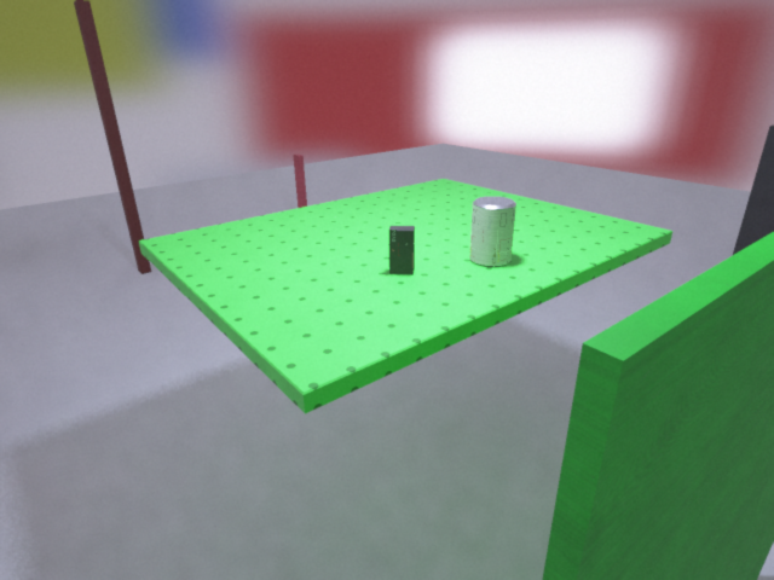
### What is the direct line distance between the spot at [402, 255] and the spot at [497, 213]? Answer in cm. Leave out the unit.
17

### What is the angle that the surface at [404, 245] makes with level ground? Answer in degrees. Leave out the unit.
90

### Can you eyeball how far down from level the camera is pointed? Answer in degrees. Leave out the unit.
25

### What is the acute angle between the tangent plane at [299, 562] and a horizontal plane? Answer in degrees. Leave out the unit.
0

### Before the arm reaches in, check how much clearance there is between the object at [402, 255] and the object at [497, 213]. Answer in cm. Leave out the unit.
11

